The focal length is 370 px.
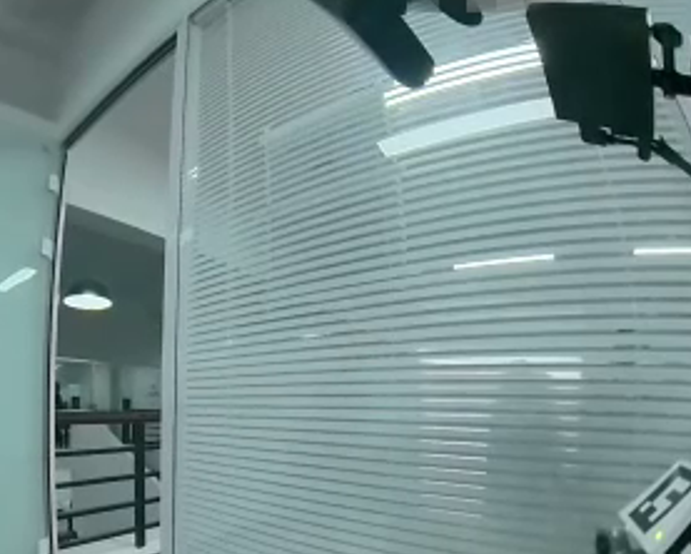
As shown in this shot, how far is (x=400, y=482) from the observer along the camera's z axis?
60.7 cm

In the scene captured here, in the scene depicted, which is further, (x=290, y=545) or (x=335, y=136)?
(x=335, y=136)

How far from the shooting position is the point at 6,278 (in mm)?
1152

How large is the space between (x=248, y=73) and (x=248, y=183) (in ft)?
1.167

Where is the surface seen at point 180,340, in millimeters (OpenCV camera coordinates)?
(-398, 143, 866)

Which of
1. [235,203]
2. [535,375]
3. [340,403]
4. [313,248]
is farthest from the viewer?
[235,203]

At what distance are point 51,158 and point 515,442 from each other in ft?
6.715

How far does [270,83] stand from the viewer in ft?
3.255

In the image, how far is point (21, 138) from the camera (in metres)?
1.368

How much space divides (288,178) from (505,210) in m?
0.450

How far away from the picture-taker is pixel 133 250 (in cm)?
234.8

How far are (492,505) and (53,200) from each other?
1.949m

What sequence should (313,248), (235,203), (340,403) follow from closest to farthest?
(340,403), (313,248), (235,203)

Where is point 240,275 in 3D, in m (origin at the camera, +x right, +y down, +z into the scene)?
(-0.232, -0.009, 0.859)

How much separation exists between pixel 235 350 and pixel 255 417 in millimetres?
161

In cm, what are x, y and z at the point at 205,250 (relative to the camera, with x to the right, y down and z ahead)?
(-33.6, -7.8, 92.0)

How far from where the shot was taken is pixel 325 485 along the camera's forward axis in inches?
25.42

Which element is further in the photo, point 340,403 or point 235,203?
point 235,203

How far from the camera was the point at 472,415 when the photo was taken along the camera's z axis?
0.607m

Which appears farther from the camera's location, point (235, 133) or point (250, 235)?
point (235, 133)

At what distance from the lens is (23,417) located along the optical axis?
3.443ft

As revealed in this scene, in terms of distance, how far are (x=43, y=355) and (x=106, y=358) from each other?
92.4cm

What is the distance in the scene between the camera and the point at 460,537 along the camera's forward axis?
1.788 ft
